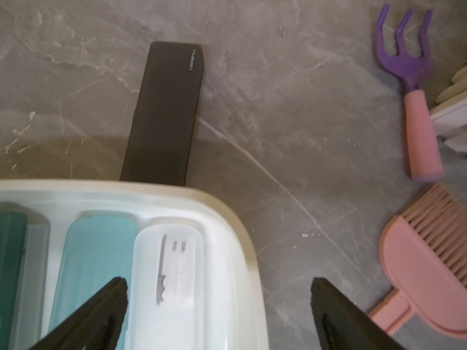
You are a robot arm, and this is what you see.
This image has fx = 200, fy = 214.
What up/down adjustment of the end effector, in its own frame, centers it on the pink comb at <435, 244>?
7.0 centimeters down
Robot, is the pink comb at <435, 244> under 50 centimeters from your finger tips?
yes
